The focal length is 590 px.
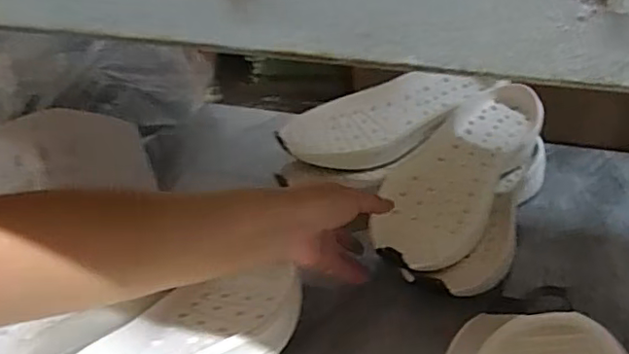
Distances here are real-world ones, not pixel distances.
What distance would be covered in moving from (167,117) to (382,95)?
0.300m

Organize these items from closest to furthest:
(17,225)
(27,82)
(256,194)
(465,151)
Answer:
(17,225) → (256,194) → (465,151) → (27,82)

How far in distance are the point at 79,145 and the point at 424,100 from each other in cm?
41.1

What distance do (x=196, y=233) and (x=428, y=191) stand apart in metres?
0.278

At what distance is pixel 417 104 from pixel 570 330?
1.335 feet

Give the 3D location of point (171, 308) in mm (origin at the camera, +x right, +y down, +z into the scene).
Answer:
(-114, 107, 495)

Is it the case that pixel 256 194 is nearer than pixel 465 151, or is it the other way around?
pixel 256 194

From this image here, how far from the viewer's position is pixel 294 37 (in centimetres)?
11.3

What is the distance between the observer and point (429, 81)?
2.465ft

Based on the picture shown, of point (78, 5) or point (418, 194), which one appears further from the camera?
point (418, 194)

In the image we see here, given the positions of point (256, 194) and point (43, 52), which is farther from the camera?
point (43, 52)

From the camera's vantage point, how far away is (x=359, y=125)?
0.745 m

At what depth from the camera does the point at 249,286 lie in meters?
0.519

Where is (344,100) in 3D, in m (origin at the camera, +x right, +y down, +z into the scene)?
(0.041, -0.100, 0.771)

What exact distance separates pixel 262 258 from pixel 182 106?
0.465m

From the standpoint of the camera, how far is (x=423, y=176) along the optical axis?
2.043 ft

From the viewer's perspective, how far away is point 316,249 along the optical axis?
47.6 cm

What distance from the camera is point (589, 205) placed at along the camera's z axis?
656mm

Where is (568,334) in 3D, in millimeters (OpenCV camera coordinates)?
(176, 109, 399)

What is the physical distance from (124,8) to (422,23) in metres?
0.063

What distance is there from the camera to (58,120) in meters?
0.688

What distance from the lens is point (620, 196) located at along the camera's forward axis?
2.171 feet

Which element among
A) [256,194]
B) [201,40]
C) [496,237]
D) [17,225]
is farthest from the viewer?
[496,237]
